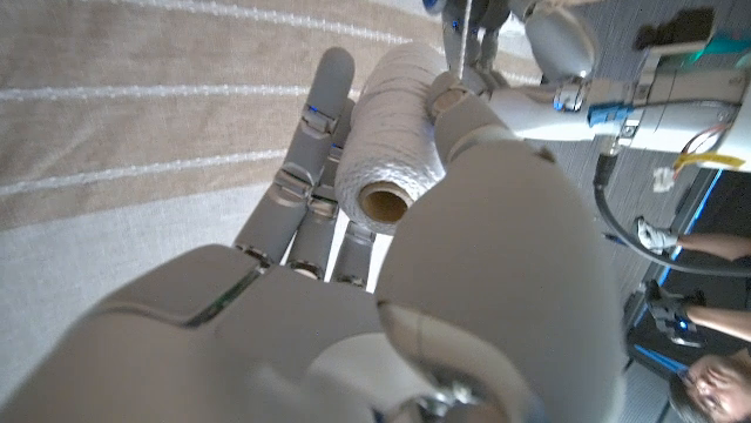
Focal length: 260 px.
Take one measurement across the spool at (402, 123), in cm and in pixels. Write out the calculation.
Real span ≈ 9.7 cm
Edges: (375, 231), (423, 44)
Span in pixels = √((423 - 375)² + (231 - 44)²) = 193 px
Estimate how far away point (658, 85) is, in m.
0.196
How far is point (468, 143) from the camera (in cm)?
8.1
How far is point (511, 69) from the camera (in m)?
0.818
